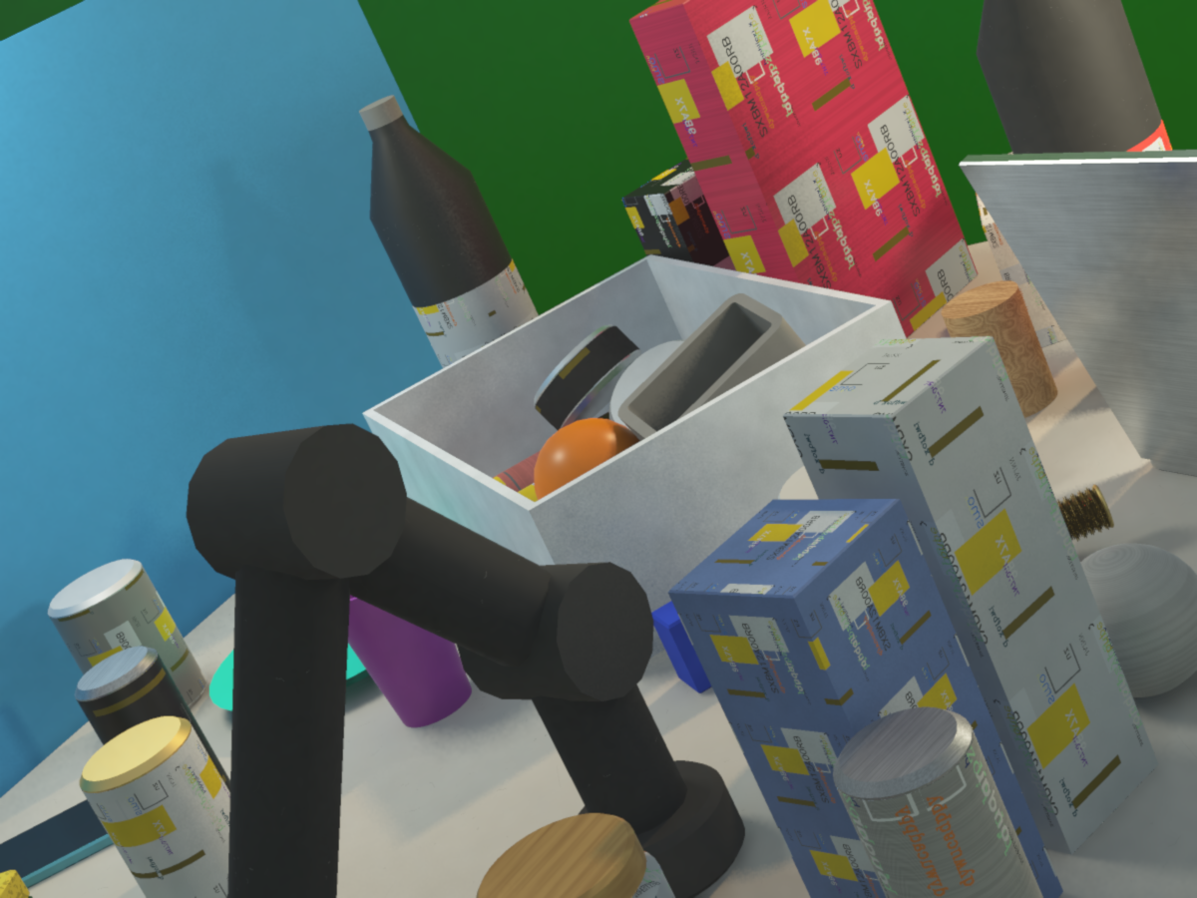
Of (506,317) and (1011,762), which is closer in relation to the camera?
(1011,762)

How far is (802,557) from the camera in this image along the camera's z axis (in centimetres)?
74.7

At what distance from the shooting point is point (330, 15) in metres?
1.818

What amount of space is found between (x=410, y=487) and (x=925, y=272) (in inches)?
16.76

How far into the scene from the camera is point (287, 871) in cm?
85.5

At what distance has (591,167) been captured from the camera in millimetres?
3716

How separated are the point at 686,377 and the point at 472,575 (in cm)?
43.8

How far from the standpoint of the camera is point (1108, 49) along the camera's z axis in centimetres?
114.1

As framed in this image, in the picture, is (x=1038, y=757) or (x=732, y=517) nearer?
(x=1038, y=757)

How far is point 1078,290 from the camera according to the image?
3.451ft

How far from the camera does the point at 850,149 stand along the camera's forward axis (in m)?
1.465

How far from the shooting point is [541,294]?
3.863 metres

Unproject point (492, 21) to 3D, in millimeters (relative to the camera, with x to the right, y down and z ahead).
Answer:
(-195, -786, 3641)

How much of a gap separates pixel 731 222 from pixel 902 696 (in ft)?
2.377

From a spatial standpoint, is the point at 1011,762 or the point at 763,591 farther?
the point at 1011,762

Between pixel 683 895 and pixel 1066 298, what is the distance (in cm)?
38.6

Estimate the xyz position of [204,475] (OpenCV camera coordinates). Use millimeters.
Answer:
(-164, 11, 824)
